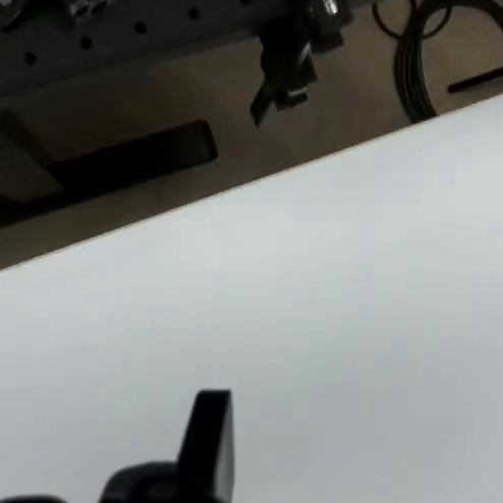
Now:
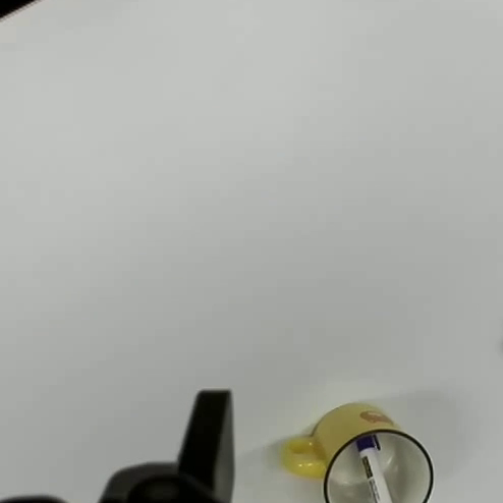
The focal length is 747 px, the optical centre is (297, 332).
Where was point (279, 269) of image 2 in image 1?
out of view
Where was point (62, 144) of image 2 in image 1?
out of view
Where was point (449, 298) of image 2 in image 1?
out of view
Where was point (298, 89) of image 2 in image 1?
[222, 373]
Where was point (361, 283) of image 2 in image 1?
out of view
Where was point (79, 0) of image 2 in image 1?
[23, 280]
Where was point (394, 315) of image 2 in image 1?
out of view
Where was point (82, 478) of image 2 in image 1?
out of view
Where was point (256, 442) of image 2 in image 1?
out of view
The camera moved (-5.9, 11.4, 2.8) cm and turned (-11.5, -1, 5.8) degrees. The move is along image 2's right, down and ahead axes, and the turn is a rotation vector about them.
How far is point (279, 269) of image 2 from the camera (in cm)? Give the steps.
In image 1: out of view, so can't triangulate
Estimated depth ≈ 65.5 cm
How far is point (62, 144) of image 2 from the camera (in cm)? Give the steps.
In image 1: out of view, so can't triangulate
Estimated depth ≈ 59.9 cm
